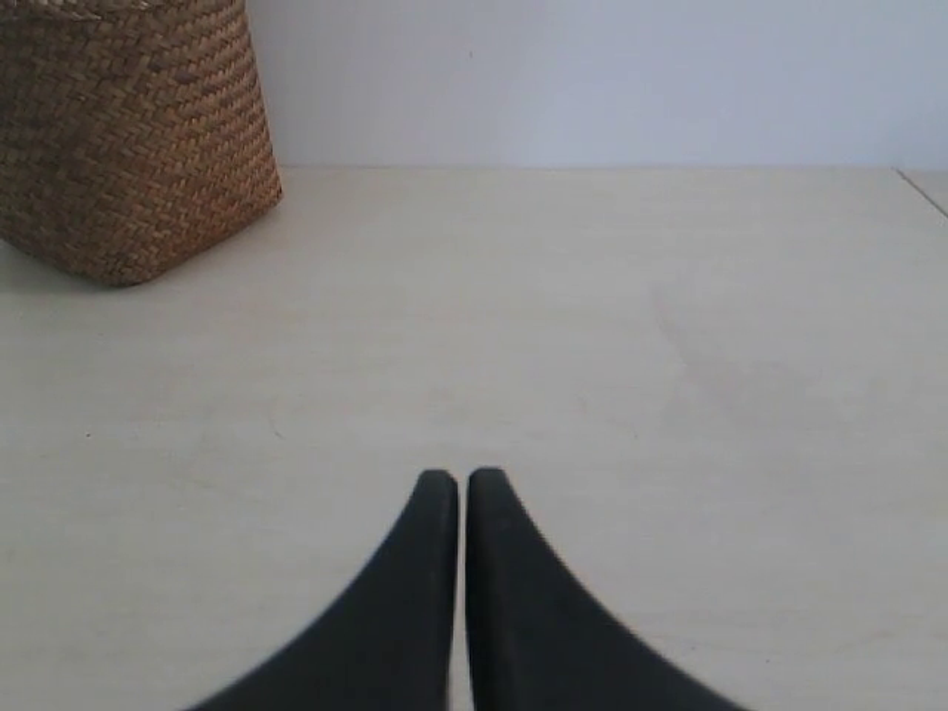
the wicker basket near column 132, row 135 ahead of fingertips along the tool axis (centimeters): 35.7
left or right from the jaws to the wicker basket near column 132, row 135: left
